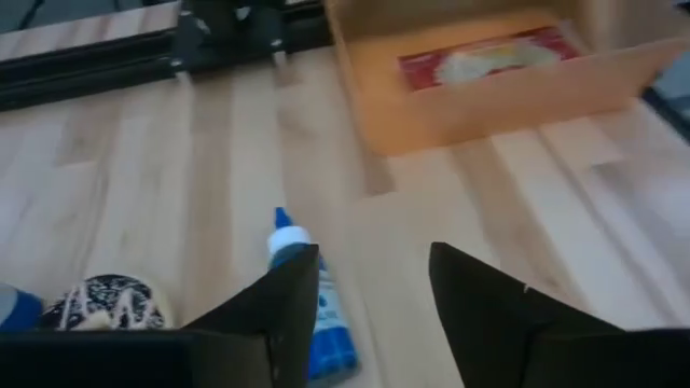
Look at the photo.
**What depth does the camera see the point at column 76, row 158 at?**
33.4 cm

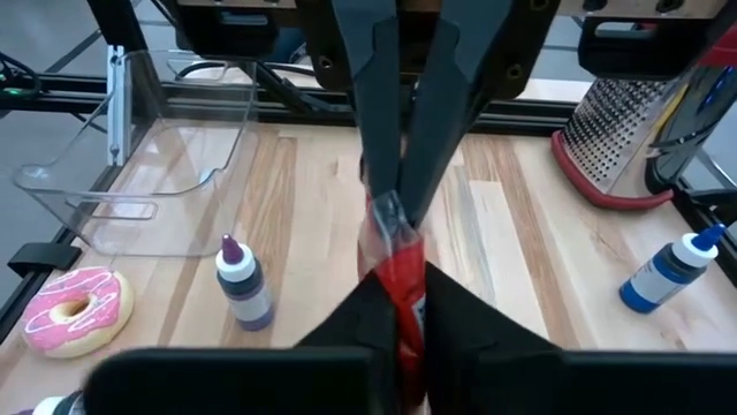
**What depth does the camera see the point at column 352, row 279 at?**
38.9 cm

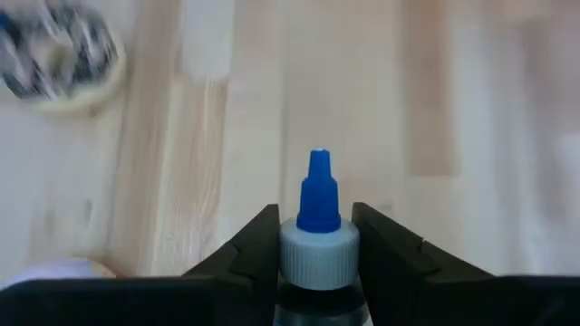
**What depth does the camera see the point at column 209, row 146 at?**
21.6 cm

